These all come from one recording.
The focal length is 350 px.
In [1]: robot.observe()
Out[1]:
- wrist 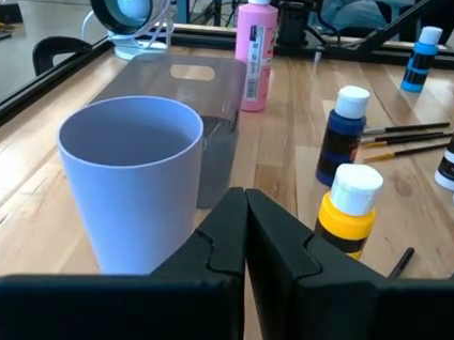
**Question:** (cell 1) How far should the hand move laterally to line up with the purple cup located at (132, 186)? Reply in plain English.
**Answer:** Maybe 4.9 cm left.

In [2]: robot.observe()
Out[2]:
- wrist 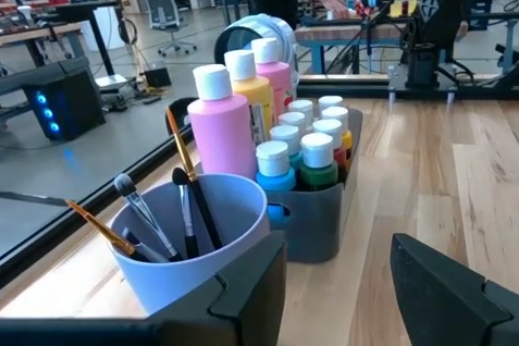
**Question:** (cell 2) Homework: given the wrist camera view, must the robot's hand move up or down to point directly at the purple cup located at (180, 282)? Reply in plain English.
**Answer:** Shift down, then it points at the purple cup located at (180, 282).

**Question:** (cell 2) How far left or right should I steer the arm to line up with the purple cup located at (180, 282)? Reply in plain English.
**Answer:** Around 6.4 cm left.

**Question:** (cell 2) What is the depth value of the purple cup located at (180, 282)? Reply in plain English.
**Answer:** I'd estimate 14.4 cm.

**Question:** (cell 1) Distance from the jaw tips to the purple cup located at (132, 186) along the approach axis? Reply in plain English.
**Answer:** 5.1 cm.

